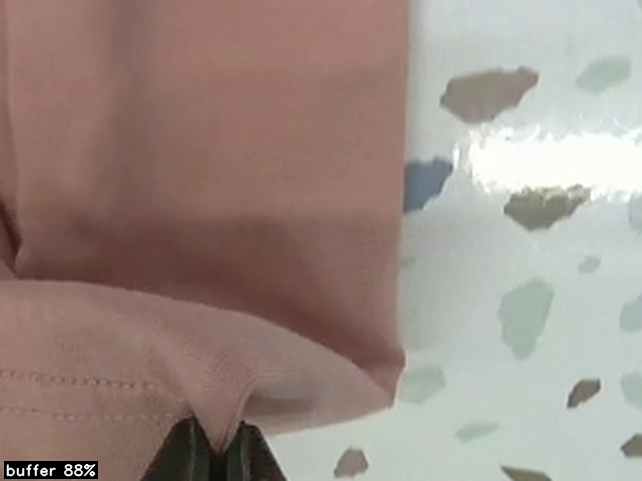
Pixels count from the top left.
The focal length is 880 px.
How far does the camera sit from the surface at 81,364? About 16.0 cm
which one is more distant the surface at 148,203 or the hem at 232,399 The surface at 148,203
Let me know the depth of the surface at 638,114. About 21.0 cm
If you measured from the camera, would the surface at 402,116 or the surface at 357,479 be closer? The surface at 402,116
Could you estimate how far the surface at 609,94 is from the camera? About 20.8 cm
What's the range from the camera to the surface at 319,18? About 19.8 cm
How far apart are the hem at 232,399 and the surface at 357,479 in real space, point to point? About 11.7 cm
